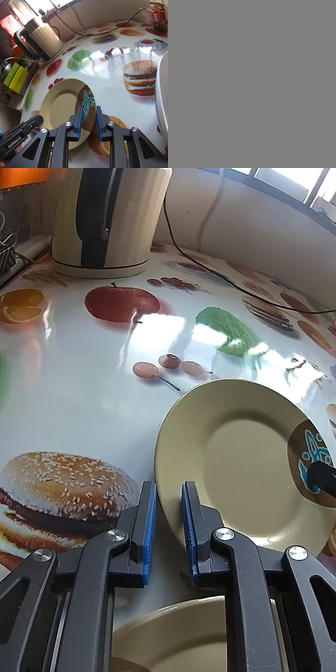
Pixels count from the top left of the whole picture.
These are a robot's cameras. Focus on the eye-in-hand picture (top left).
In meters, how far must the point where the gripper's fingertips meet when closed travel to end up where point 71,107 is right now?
0.04

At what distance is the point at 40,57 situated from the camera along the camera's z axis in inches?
11.72

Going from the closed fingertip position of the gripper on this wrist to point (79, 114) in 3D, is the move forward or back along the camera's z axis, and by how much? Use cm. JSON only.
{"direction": "back", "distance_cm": 3.0}

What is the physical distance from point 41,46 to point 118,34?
0.31 m

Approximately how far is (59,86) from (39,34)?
0.864ft

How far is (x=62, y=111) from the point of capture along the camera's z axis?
14.9cm

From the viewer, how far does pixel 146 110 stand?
88 millimetres

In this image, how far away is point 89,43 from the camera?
10.89 inches

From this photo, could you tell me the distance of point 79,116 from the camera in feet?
0.30

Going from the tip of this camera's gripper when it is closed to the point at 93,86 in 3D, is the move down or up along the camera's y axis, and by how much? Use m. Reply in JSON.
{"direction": "up", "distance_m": 0.037}

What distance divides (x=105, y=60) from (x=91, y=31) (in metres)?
0.28

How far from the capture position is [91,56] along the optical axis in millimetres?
220

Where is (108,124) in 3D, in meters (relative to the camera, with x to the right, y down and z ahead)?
(0.025, 0.042, 0.073)

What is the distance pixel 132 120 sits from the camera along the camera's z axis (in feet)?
0.30

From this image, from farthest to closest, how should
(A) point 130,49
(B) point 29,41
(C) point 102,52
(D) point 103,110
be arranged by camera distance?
(B) point 29,41
(C) point 102,52
(A) point 130,49
(D) point 103,110

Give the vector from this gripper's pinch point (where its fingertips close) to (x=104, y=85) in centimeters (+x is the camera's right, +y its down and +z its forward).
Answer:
(3.2, -4.0, 2.1)

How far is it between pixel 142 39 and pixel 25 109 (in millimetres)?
498

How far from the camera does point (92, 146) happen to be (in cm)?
9.7

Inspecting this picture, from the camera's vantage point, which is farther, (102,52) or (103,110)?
(102,52)

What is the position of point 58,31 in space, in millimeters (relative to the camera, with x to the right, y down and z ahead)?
(-171, -349, 424)

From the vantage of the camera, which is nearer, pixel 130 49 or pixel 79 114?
pixel 79 114

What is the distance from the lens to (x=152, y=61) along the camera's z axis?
120 mm

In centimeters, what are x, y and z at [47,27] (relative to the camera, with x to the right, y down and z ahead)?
(-17.0, -25.8, 26.4)

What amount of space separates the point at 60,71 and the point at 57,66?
1.44 inches

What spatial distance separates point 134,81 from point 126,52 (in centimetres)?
8.7

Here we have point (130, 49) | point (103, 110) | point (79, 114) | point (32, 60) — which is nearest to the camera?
point (79, 114)

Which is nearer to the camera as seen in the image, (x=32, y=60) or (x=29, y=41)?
(x=29, y=41)
